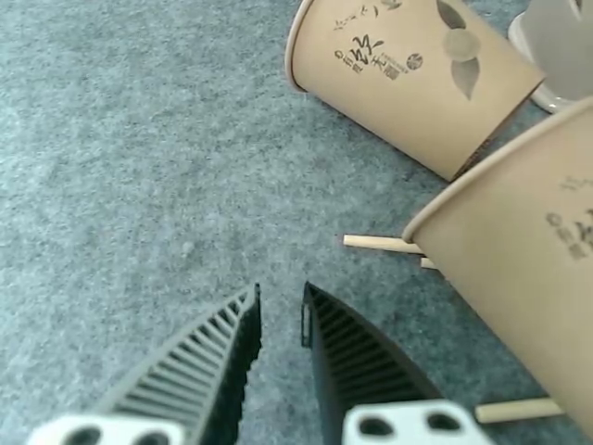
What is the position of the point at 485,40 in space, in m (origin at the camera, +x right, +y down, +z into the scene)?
(0.064, -0.055, 0.134)

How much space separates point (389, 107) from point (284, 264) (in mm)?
68

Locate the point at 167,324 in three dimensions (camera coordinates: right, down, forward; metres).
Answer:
(-0.043, 0.040, 0.154)

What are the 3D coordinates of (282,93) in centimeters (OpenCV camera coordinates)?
(-0.1, -5.4, 18.5)

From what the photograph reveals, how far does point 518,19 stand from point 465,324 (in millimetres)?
135

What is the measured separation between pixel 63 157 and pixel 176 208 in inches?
2.12

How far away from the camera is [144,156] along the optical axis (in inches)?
6.93

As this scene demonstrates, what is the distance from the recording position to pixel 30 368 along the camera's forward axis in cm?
14.9

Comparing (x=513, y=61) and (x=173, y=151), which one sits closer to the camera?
(x=513, y=61)

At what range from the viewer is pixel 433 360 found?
14.9cm

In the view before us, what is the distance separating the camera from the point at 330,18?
0.14 m

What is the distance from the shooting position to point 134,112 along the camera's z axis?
18.3cm

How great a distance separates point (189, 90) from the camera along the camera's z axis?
0.19 metres

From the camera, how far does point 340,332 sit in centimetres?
10.2

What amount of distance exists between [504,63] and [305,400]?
0.421 feet

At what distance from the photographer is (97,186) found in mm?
172

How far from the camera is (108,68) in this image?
0.19 meters

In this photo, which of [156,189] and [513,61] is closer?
[513,61]

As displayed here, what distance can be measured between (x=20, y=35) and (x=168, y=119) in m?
0.08

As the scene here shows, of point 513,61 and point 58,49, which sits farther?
point 58,49

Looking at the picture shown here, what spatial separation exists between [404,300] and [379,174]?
0.05m
